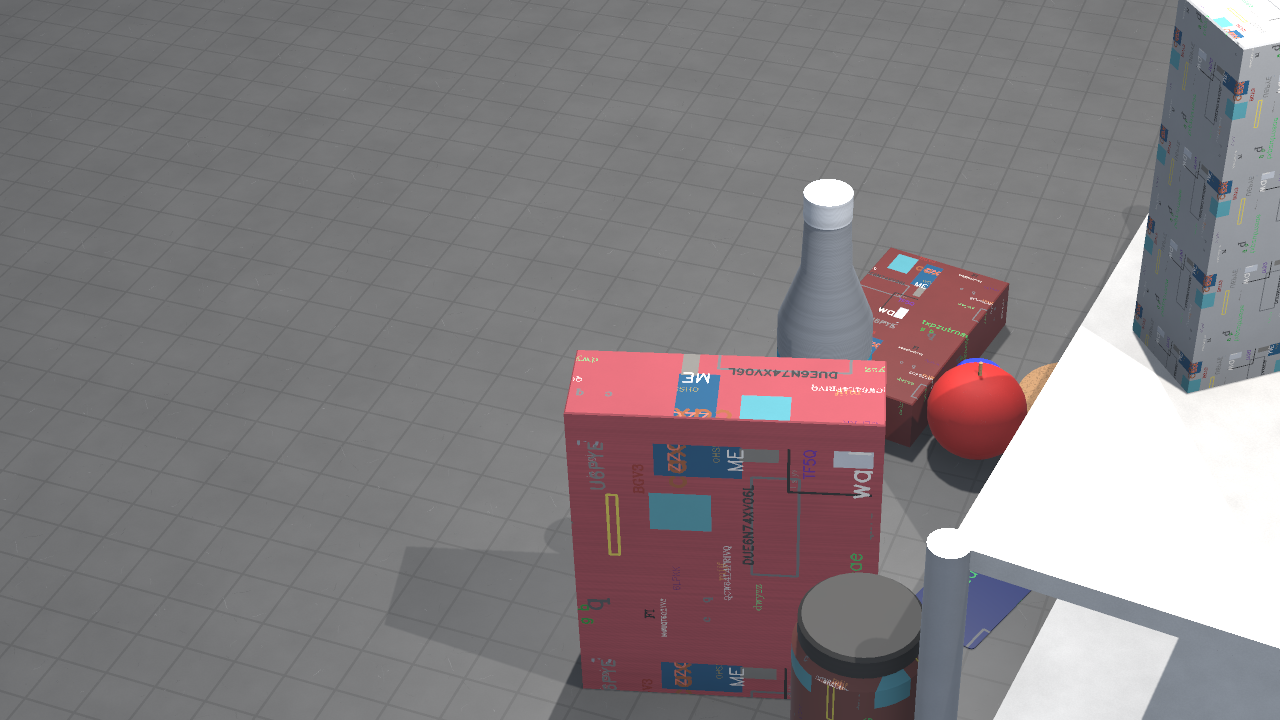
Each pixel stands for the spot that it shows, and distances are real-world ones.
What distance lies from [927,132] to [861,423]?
0.683 meters

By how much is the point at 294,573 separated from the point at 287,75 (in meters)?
0.650

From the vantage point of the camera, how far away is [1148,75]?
1.793 m

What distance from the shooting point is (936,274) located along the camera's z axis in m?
1.504

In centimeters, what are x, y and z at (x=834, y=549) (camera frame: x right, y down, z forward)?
(10.8, 10.5, 115.3)

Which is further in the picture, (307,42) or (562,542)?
(307,42)

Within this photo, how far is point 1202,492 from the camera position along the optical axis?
39.77 inches

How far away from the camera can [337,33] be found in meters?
1.901

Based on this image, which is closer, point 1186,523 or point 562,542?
point 1186,523

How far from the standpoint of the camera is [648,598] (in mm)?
1191

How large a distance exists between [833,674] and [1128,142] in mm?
795

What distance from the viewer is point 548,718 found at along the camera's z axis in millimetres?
1225

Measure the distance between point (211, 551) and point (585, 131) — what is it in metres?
0.561

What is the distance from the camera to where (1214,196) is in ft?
3.283

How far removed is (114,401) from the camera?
1479 mm

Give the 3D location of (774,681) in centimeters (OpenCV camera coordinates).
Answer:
(7.9, 19.0, 122.2)

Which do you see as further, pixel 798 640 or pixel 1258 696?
pixel 1258 696
